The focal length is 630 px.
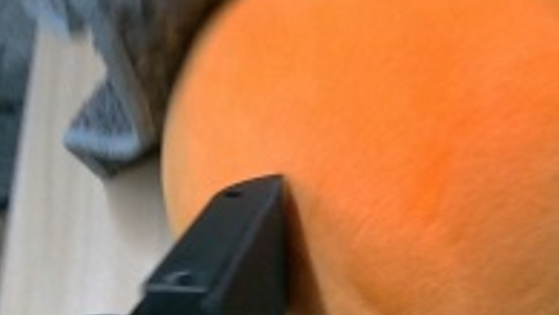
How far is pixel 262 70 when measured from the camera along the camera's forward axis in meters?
0.127

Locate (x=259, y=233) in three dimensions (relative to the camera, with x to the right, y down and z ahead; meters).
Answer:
(-0.002, 0.010, 0.081)

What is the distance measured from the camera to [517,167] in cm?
8.6

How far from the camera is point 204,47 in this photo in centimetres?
14.3

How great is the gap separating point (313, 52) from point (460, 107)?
0.035 meters

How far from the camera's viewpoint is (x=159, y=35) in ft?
0.479

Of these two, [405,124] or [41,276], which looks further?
[41,276]

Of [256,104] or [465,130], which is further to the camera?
[256,104]

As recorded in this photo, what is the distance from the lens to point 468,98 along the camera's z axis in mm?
92

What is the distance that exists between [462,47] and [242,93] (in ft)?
0.162

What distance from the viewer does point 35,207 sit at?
0.783ft

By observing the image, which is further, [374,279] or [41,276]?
[41,276]

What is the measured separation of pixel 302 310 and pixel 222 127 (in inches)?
1.59

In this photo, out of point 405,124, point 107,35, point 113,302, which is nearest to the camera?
point 405,124

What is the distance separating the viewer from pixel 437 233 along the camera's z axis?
0.091 metres

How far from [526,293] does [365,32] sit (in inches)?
2.30

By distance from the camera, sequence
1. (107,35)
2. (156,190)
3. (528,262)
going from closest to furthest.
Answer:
(528,262), (107,35), (156,190)

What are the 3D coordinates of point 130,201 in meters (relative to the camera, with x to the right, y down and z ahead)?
(-0.051, 0.016, 0.232)

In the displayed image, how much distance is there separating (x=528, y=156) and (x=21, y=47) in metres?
1.548

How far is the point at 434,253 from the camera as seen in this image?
0.278 ft

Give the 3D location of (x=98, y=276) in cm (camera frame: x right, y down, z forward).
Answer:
(-5.7, 3.9, 21.3)

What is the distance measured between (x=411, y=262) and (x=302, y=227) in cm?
1.8

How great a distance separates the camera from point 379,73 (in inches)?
4.41
